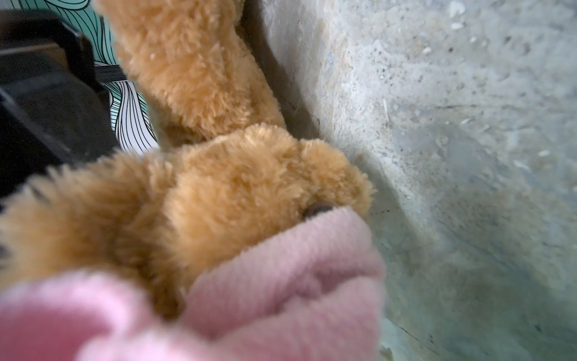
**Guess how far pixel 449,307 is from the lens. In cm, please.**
I'd say 11.4 cm.

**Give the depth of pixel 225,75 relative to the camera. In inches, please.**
Approximately 4.3 in.

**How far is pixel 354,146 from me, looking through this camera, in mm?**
I'd say 135 mm.

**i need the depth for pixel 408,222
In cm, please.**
The depth is 11.9 cm.

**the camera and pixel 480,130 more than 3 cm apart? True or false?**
true

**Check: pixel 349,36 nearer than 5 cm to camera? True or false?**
false

